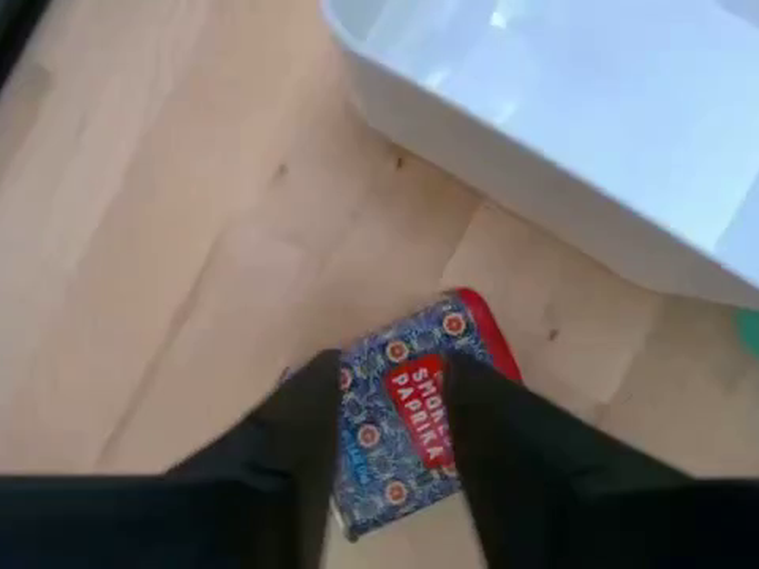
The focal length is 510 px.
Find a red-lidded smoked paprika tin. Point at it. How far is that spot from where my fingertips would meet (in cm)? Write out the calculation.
Where the fingertips would meet: pixel (393, 379), depth ≈ 11.0 cm
Red-lidded smoked paprika tin: pixel (396, 474), depth ≈ 17.8 cm
Forward = object depth − fingertip depth = 17.8 − 11.0 = 6.8 cm
Right of the fingertips ≈ 0.7 cm
Down from the fingertips ≈ 4.5 cm
Distance = √(forward² + right² + down²) = √(6.8² + 0.7² + 4.5²) = 8.2 cm
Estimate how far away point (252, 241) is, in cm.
22.5
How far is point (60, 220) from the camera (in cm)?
22.3
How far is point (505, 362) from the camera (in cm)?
17.4
